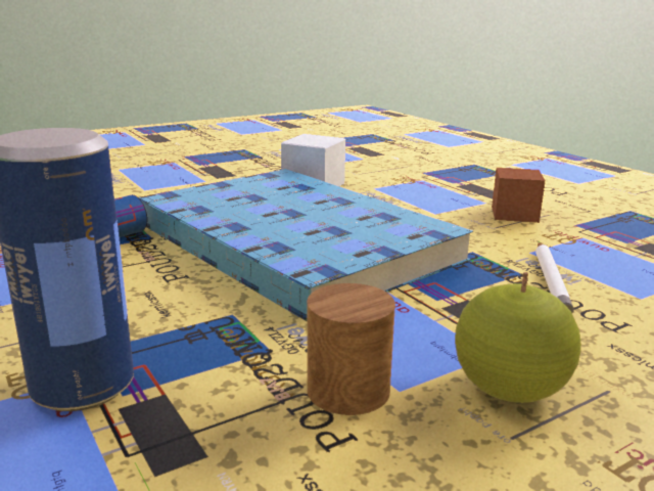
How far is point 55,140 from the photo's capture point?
0.285 meters

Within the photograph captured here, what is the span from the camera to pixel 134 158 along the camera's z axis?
0.814 meters

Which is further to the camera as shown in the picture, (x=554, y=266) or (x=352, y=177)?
(x=352, y=177)

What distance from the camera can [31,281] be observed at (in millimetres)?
290

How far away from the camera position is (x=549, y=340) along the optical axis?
0.993 feet

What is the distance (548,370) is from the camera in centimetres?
30.4

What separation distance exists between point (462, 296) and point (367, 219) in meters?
0.114

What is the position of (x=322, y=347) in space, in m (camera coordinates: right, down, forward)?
(-0.002, 0.050, 0.312)

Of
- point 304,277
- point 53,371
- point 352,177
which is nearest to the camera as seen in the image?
point 53,371

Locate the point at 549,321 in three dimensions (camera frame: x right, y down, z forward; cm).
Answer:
(10.7, 3.7, 30.6)

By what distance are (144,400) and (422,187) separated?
45.0 cm

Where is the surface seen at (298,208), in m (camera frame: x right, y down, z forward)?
(-0.024, -0.032, 0.551)

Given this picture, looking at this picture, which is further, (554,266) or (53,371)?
(554,266)

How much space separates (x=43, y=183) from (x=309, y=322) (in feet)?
0.452

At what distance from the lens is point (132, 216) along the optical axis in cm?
53.8

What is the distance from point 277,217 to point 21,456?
28.4 centimetres

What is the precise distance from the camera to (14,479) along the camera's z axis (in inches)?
10.82

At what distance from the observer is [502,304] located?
0.315m

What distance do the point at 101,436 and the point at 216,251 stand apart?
7.94 inches

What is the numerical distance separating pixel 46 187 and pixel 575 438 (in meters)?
0.270

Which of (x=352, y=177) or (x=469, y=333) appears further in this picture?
(x=352, y=177)

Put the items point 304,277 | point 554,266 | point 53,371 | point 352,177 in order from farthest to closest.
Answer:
point 352,177 > point 554,266 > point 304,277 > point 53,371

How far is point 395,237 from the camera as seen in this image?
487 mm
